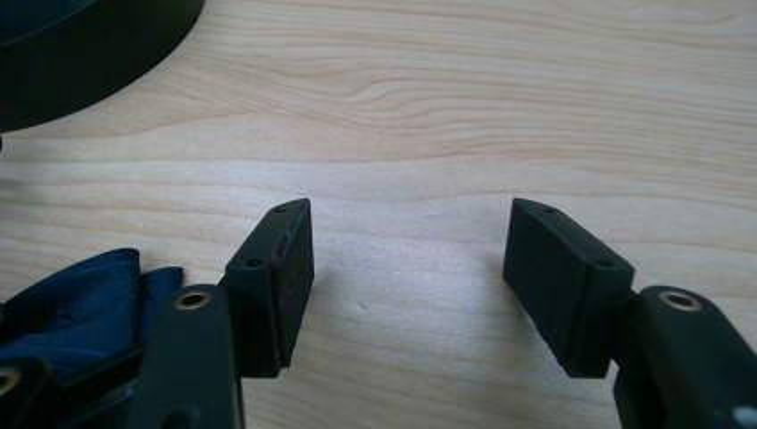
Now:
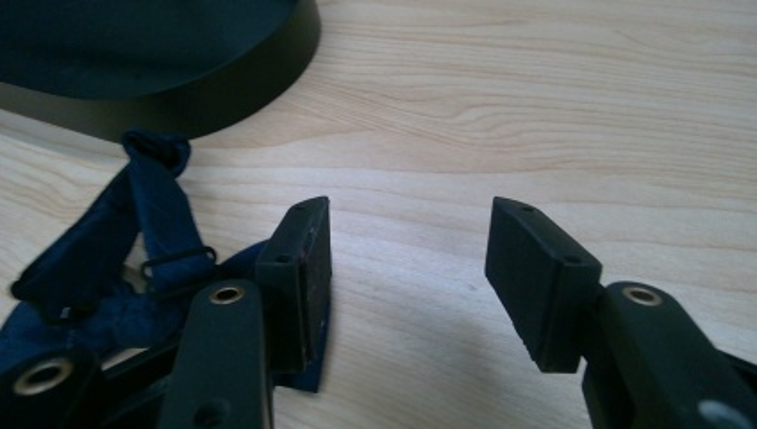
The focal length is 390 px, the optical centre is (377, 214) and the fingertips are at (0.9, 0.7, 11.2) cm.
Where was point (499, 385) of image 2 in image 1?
out of view
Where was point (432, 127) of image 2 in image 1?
[327, 107]
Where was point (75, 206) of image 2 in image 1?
out of view
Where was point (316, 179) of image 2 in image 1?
[181, 175]
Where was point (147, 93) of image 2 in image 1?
out of view
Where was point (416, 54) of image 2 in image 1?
[316, 22]
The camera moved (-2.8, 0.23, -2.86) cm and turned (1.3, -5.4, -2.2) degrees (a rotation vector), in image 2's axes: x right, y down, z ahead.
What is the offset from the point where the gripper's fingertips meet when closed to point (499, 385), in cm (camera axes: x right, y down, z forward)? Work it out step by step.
Same point in image 1: out of view, so can't triangulate
Depth by eye ≈ 11.9 cm
Right of the camera = (x - centre x) × depth / focal length = (499 - 377) × 11.9 / 390 = 3.7 cm
Down from the camera = (y - centre y) × depth / focal length = (385 - 214) × 11.9 / 390 = 5.2 cm
Offset = (right, down, depth) - fingertips = (3.7, 5.2, 11.9) - (0.9, 0.7, 11.2) = (2.8, 4.5, 0.7) cm
Between the fingers? no
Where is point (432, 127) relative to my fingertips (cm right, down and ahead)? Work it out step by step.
Same point in image 1: (327, 107)
Lens distortion: small
Without the rotation = (327, 107) rotated by (-1.3, 5.4, 2.2) degrees = (368, 116)
Shift in x = 368 - 432 = -64 px
Pixels from centre = 368 - 377 = -9 px
Depth = (focal length × move right - pixels from centre × move ahead) / shift = (390 × (-2.8) - (-9) × (-2.86)) / (-64) = (-1092 - 25.74) / (-64) = -1117.74 / (-64) = 17.5 cm
Right of the camera = (x - centre x) × depth / focal length = (432 - 377) × 17.5 / 390 = 2.5 cm
Down from the camera = (y - centre y) × depth / focal length = (127 - 214) × 17.5 / 390 = -3.9 cm
Offset = (right, down, depth) - fingertips = (2.5, -3.9, 17.5) - (0.9, 0.7, 11.2) = (1.6, -4.6, 6.3) cm
Between the fingers? no
